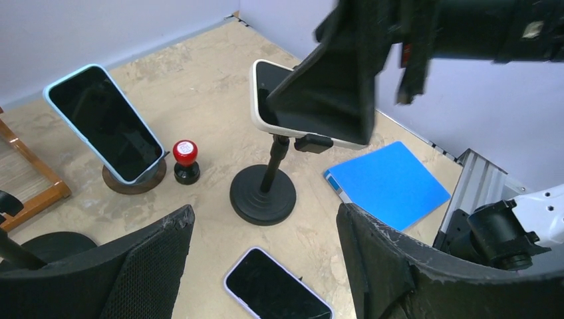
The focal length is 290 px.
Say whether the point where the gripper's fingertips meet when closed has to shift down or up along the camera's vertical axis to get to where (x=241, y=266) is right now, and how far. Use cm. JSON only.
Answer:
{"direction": "down", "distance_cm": 12.2}

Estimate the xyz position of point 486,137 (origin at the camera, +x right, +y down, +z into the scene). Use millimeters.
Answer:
(449, -56, 634)

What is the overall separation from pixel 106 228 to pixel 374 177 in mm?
453

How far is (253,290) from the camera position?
0.387 meters

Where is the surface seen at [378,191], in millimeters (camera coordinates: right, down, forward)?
(172, 54, 533)

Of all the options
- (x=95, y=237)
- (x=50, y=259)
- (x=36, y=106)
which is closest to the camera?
(x=50, y=259)

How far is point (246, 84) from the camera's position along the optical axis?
2.127ft

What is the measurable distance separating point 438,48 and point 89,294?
0.587 ft

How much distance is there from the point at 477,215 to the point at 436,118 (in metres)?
0.328

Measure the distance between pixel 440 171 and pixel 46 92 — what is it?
68.6 centimetres

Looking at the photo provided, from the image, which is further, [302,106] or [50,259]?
[50,259]

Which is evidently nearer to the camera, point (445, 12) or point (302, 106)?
point (445, 12)

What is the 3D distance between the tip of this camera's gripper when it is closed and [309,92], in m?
0.081

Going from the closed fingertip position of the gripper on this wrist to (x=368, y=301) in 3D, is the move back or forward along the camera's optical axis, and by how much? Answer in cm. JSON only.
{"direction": "back", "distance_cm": 3.6}

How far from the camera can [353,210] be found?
133mm

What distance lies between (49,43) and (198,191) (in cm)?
36.6

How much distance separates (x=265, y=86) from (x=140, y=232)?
0.196m

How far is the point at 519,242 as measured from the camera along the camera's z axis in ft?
1.210

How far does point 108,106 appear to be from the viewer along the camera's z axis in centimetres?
36.0

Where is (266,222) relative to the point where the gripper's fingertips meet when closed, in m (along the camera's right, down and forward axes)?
(-0.024, 0.070, 0.304)

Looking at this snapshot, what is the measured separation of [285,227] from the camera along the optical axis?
18.27 inches

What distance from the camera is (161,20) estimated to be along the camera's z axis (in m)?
0.645

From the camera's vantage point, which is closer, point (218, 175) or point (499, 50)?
point (499, 50)

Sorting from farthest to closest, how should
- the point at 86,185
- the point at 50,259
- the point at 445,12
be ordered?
the point at 86,185 → the point at 50,259 → the point at 445,12

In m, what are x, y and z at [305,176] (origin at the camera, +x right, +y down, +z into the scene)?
(0.036, 0.026, 0.534)

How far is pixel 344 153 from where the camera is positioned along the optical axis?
590 millimetres

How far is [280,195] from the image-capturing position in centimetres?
48.1
